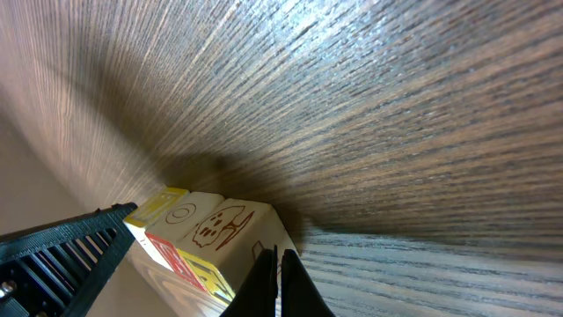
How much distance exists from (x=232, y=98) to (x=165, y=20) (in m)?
0.03

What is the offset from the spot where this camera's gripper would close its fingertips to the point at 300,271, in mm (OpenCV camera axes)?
(6, -5, -20)

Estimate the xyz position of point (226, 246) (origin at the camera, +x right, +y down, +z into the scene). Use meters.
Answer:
(-0.017, 0.029, 0.094)

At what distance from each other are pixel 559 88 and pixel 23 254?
0.628 ft

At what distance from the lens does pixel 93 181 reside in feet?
1.01

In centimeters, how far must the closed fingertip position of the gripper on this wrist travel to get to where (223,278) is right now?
1.8

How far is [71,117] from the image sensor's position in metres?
0.21

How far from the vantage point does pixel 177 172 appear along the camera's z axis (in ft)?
0.47

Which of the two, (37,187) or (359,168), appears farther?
(37,187)

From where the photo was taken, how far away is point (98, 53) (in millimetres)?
122

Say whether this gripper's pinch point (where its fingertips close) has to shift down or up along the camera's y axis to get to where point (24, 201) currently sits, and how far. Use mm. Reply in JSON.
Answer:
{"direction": "down", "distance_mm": 47}

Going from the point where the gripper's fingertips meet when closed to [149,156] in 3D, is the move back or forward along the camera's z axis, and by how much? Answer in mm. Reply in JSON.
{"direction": "forward", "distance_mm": 60}

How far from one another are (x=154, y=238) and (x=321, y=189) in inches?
3.17

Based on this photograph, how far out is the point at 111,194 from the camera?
0.950 feet

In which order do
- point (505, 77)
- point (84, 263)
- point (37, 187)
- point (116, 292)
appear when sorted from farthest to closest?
point (116, 292) → point (37, 187) → point (84, 263) → point (505, 77)

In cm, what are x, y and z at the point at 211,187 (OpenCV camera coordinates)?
(-3.0, 1.3, 12.9)

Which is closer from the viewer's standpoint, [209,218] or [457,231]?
[457,231]

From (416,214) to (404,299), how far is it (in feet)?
0.13

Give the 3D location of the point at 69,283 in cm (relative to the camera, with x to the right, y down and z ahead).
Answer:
(-10.6, 6.4, 14.3)

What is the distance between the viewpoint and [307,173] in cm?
8.4

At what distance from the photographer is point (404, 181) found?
6.5cm

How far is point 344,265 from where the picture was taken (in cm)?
9.9

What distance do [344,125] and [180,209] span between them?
95 millimetres

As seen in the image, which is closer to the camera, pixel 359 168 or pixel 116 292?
pixel 359 168

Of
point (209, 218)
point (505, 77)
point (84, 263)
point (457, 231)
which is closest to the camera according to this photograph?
point (505, 77)

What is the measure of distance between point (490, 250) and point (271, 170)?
0.06 meters

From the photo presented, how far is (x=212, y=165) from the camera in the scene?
0.12 metres
